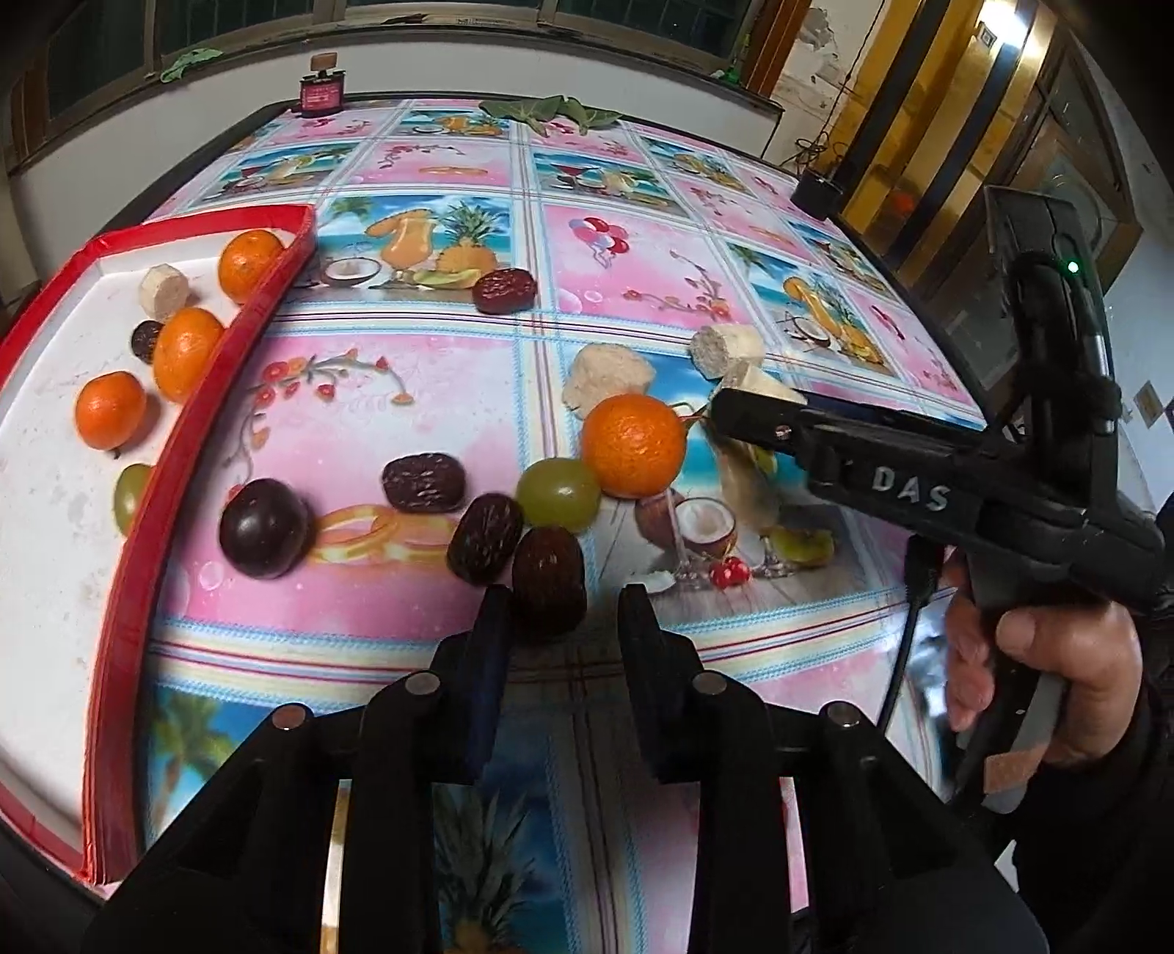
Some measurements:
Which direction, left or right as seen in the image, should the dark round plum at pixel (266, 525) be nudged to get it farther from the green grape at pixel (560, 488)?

left

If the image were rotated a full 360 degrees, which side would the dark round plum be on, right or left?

left

